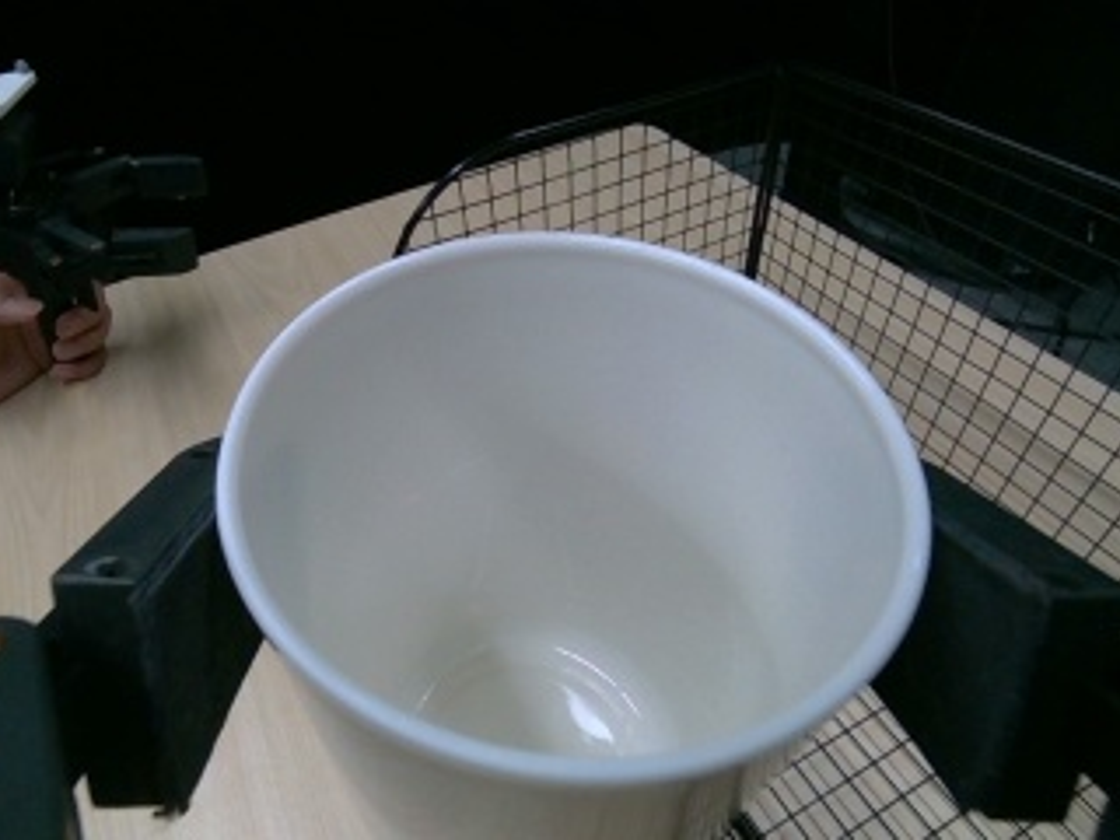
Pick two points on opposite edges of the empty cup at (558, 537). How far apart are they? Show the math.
Physical span ≈ 5.9 cm
Endpoints: (222, 537), (929, 537)
Span in the image = 929 - 222 = 707 px
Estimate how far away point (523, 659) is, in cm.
13.6
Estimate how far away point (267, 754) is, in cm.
30.0
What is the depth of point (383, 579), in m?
0.11
